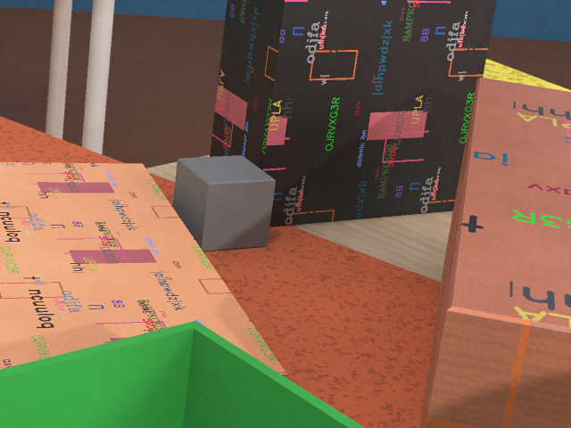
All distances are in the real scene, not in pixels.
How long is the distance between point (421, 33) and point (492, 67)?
0.136m

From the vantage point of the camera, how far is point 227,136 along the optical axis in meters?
0.480

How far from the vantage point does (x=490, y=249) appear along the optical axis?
0.962 feet

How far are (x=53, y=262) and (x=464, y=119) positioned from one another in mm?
177

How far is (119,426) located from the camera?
0.951 feet

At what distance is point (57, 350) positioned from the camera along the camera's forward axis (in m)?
0.337

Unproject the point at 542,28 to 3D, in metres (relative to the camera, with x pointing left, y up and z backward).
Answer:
(-0.754, 0.544, -3.996)

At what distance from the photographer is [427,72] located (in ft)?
1.575

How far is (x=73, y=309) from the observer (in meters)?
0.360

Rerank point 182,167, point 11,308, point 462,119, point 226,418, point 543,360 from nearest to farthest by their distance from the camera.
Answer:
point 543,360 → point 226,418 → point 11,308 → point 182,167 → point 462,119

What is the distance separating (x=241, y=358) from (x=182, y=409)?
2.6 cm

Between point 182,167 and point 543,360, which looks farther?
point 182,167

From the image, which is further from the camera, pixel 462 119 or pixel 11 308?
pixel 462 119

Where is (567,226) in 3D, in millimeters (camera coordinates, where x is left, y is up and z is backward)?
(-65, -3, -313)

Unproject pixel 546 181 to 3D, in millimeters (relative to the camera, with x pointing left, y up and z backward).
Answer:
(-66, 8, -344)

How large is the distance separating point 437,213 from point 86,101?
1.379 meters

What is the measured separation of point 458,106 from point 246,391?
0.233m

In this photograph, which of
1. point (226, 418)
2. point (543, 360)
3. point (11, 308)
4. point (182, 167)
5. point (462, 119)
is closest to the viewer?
point (543, 360)

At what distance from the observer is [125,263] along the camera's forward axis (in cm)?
39.3

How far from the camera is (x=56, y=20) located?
216.8 cm

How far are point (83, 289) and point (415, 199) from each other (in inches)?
6.49

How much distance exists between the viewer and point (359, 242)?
1.543 feet

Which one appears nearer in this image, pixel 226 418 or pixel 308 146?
pixel 226 418
